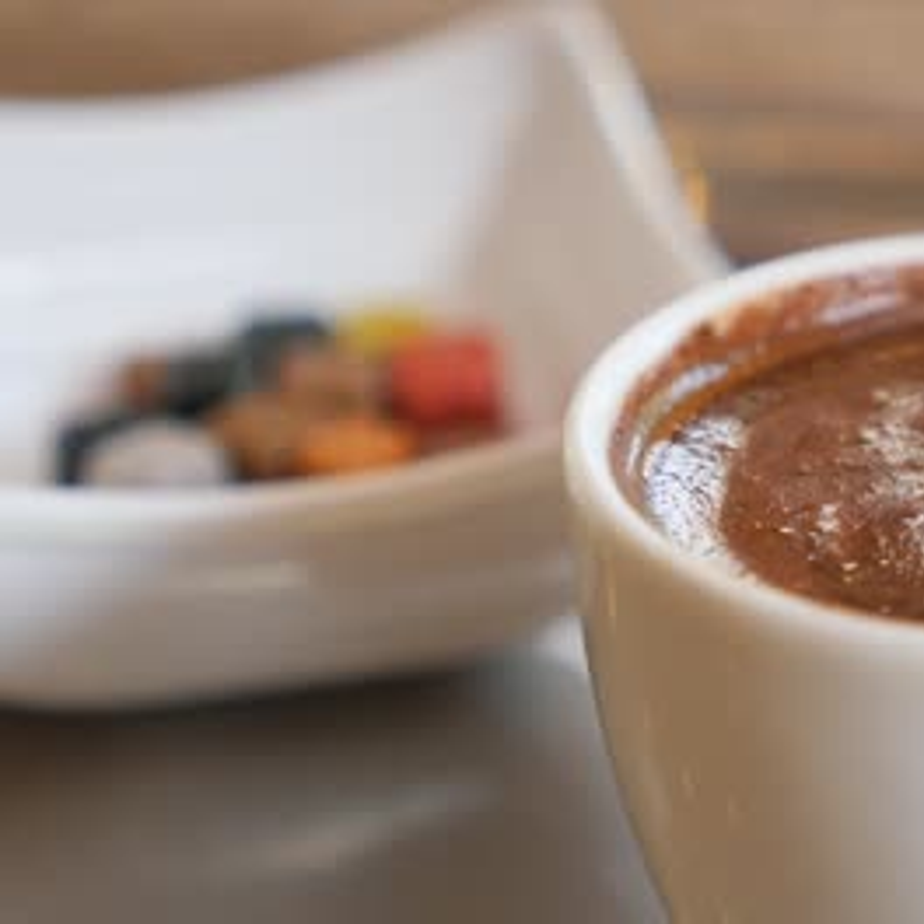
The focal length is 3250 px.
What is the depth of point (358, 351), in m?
0.358
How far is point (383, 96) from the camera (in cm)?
37.0
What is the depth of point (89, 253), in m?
0.360
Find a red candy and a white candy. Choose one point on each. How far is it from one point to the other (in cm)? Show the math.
Red candy: at (446, 379), depth ≈ 34.6 cm
White candy: at (155, 456), depth ≈ 33.4 cm
Offset in the image plane ≈ 3.0 cm
Depth offset = 34.6 − 33.4 = 1.2 cm
Straight-line distance = √(offset in the image plane² + depth offset²) = √(3.0² + 1.2²) = 3.2 cm
